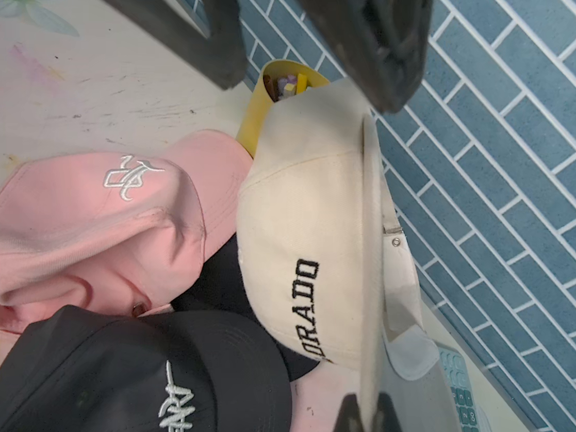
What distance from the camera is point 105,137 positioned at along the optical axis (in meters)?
0.471

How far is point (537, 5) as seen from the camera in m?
0.337

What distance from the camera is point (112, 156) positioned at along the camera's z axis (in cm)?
36.1

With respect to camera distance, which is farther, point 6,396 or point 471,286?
point 471,286

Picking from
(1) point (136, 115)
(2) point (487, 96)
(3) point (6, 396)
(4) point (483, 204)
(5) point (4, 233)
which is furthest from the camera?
(1) point (136, 115)

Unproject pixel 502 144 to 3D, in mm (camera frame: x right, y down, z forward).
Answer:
(282, -87, 409)

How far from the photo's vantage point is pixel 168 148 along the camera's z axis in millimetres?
489

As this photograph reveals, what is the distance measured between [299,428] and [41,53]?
0.520 m

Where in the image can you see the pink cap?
(88,220)

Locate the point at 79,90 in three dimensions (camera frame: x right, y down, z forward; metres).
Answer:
(-0.252, -0.147, 0.493)

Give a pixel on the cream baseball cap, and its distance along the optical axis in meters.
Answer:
[312,220], 0.129 meters

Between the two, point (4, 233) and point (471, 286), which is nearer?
point (4, 233)

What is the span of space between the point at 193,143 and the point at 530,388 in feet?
1.955

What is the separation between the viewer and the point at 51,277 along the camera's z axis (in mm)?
310

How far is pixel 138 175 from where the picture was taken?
0.342 metres

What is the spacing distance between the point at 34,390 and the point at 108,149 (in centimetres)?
29.7

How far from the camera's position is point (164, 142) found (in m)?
0.503

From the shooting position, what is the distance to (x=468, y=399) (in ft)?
1.487

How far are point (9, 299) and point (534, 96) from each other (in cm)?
53.3
